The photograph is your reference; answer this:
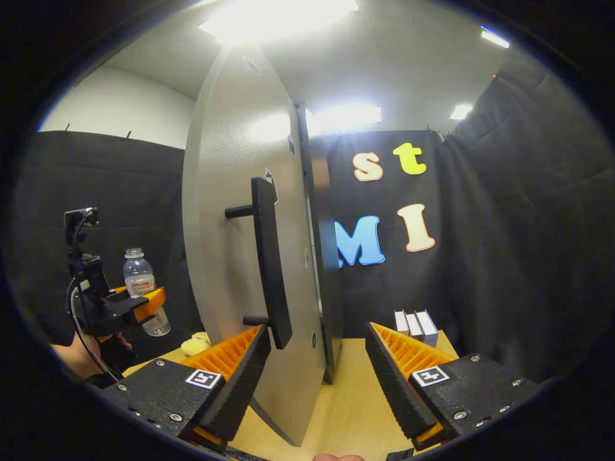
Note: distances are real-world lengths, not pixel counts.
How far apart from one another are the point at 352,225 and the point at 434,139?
92.6cm

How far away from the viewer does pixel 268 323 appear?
13.7cm

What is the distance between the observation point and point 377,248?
0.989 meters

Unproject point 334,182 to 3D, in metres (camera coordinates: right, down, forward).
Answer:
(0.156, -0.322, 1.185)

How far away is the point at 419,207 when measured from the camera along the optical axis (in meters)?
0.997

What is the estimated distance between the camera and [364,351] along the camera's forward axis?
649 millimetres

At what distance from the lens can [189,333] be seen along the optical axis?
94.9 cm

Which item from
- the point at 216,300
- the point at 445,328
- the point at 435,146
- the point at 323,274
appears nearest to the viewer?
the point at 216,300

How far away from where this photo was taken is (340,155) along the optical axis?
4.085 feet

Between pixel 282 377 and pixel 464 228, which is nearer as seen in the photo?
pixel 282 377

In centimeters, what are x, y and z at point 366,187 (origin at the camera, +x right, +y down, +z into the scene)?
(33.7, -27.8, 111.8)

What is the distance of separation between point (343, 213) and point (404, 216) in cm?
33.3

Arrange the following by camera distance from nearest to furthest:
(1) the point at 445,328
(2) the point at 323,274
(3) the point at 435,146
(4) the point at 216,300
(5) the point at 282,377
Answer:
1. (4) the point at 216,300
2. (5) the point at 282,377
3. (2) the point at 323,274
4. (1) the point at 445,328
5. (3) the point at 435,146

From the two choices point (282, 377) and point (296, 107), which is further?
point (296, 107)

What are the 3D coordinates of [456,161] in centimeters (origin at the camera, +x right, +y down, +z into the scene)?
(85.3, -46.2, 89.5)

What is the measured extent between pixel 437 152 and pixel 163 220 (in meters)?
1.808

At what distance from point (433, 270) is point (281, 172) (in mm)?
955

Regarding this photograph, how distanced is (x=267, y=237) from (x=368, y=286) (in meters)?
0.930

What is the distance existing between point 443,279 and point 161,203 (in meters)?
1.712

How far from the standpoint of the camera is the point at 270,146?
257mm

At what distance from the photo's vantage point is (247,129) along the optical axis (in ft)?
0.625

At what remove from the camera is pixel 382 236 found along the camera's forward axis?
3.309 feet

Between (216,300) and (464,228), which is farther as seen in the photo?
(464,228)
